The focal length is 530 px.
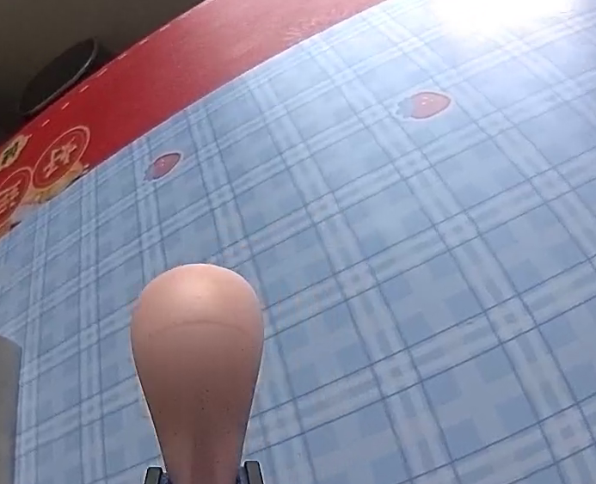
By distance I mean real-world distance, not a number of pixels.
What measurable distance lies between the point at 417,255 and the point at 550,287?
0.198 feet

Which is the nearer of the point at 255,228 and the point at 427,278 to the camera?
the point at 427,278

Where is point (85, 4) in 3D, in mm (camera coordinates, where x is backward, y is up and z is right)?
(-1089, 580, -455)

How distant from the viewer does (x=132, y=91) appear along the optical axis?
0.46m

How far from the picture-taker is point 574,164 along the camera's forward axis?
0.22 m

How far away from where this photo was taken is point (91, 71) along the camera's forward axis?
1018 millimetres

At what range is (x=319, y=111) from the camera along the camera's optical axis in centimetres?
32.1

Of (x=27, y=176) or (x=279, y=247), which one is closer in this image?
(x=279, y=247)

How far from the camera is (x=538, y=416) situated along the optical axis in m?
0.17

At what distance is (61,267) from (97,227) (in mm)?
38

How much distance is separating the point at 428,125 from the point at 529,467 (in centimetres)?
18.0

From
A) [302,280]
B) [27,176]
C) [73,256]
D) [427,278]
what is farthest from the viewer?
[27,176]

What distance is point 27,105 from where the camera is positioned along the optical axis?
1.04 metres

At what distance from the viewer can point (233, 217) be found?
29.4 cm

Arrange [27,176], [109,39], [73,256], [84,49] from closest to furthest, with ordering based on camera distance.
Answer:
[73,256], [27,176], [84,49], [109,39]

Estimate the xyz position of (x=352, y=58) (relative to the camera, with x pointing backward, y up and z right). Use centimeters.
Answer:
(-34.3, 12.4, 3.9)

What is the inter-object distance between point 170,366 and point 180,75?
0.37 meters

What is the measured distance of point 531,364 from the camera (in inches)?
7.06

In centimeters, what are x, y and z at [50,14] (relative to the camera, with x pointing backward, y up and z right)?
(-107.4, 56.6, -53.8)

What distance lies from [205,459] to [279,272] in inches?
5.88

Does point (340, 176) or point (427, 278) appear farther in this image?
point (340, 176)

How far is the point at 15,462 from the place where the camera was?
0.25 meters

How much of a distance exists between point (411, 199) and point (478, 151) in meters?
0.04
